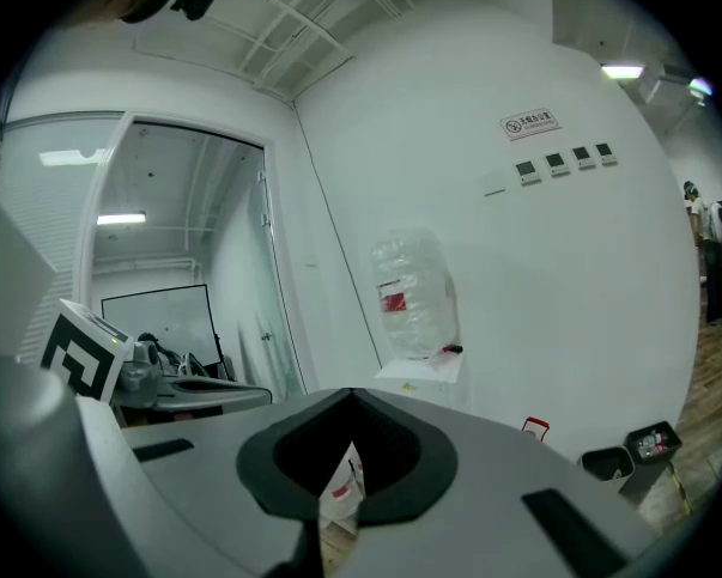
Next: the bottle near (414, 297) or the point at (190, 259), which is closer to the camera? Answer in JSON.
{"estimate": "bottle near (414, 297)"}

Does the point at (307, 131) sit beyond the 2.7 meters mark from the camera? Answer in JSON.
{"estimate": false}

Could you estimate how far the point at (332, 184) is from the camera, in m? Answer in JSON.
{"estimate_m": 1.00}

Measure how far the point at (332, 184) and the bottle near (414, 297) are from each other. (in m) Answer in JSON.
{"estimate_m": 0.87}

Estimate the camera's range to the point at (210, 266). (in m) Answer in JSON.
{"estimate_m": 3.26}

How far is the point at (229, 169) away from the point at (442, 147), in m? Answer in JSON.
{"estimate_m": 3.00}

